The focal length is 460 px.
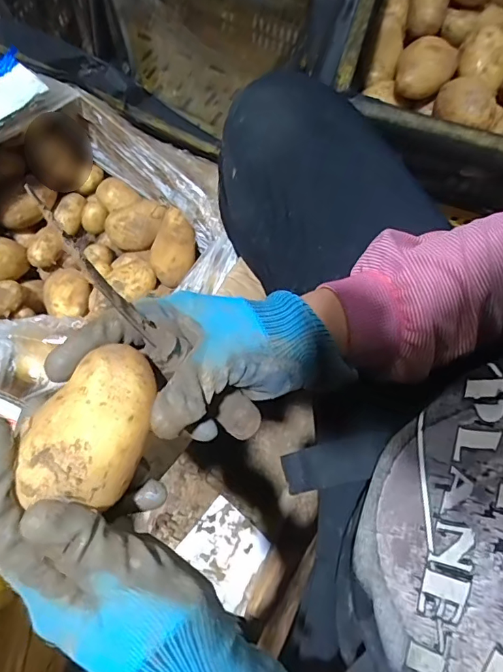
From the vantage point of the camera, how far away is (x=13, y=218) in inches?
24.49

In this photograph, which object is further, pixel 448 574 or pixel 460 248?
pixel 460 248

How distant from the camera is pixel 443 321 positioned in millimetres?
317

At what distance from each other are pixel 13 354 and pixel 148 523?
14.06 inches

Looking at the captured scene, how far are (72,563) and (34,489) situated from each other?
37 mm

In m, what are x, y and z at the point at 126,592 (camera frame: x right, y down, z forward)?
(-0.056, 0.114, 0.213)

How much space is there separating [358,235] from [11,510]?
30.0cm

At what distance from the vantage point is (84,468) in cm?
21.9

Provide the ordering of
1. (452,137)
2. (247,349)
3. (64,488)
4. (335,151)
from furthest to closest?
(452,137) → (335,151) → (247,349) → (64,488)

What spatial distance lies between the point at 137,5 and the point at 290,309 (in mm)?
971

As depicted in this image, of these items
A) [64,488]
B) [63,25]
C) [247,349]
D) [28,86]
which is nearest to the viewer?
[64,488]

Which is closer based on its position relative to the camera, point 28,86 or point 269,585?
point 28,86

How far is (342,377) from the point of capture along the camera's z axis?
0.322 meters

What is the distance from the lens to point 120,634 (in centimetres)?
21.3

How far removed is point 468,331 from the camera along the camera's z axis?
317 millimetres

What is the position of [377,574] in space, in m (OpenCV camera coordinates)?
(0.078, 0.148, 0.310)

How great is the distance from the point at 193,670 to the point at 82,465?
105 millimetres

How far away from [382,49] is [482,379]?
0.562 meters

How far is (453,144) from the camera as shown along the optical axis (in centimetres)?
42.3

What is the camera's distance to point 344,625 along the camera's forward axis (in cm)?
32.2

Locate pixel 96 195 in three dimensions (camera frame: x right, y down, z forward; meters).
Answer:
(-0.252, -0.229, 0.714)

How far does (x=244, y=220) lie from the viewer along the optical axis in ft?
1.330

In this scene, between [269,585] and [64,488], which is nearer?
[64,488]
